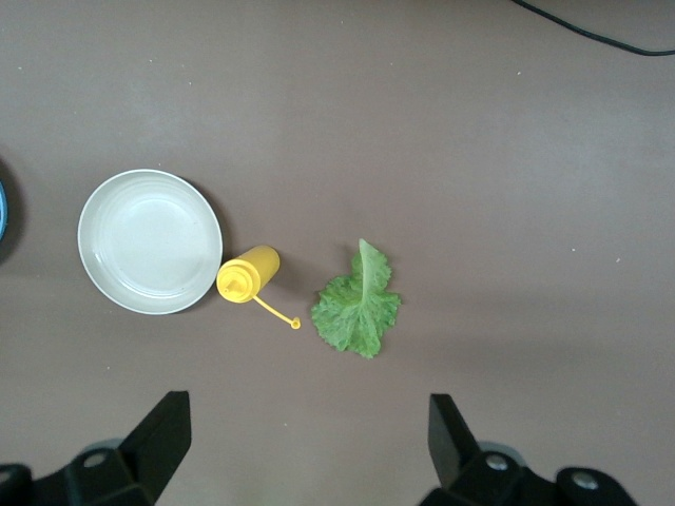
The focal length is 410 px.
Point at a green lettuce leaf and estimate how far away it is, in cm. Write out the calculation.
Pixel: (352, 315)
Edge pixels: (332, 345), (390, 268)
Size in pixels = √((390 - 332)² + (345 - 268)²) = 96 px
Physical size ≈ 14.0 cm
Depth = focal length × physical size / size in pixels = 410 × 14.0 / 96 = 59.8 cm
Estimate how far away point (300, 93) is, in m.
0.538
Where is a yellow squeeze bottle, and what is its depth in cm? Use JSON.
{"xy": [247, 273], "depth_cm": 42.6}
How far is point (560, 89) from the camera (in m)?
0.528
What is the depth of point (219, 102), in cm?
54.3
